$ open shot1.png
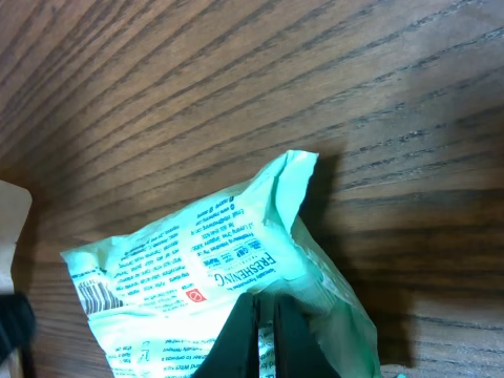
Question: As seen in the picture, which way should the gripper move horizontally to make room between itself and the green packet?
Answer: Right.

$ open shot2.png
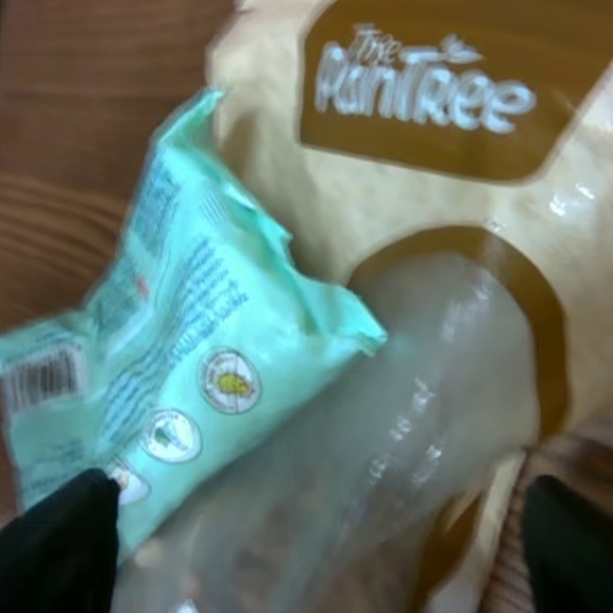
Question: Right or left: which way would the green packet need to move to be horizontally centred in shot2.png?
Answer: Right.

